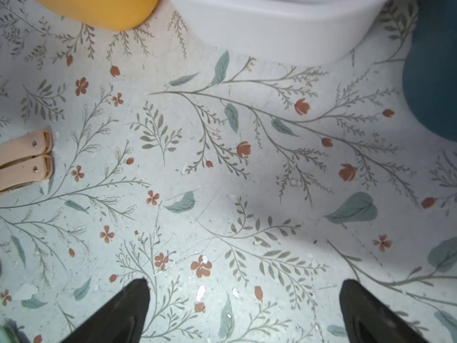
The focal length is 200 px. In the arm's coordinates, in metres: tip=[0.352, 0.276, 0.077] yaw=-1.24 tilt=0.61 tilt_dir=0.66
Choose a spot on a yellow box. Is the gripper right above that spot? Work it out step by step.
Yellow box: pixel (98, 12)
Spot straight below the gripper: (263, 257)
Offset right in the picture ≈ -0.126 m
Offset up in the picture ≈ 0.180 m
Picture right, in the arm's axes = (cos(yaw), sin(yaw)) = (cos(-1.24), sin(-1.24)) = (0.325, -0.946)
Picture up, in the arm's axes = (-sin(yaw), cos(yaw)) = (0.946, 0.325)
Move = offset right × picture right + offset up × picture up = -0.126 × (0.325, -0.946) + 0.180 × (0.946, 0.325) = (0.129, 0.178) m
Target = tip + move = (0.352, 0.276) + (0.129, 0.178) = (0.481, 0.454) m
Length of the move = √(0.129² + 0.178²) = 0.220 m
Lined up (within 0.02 m)? 0.220 ≥ 0.02, so no
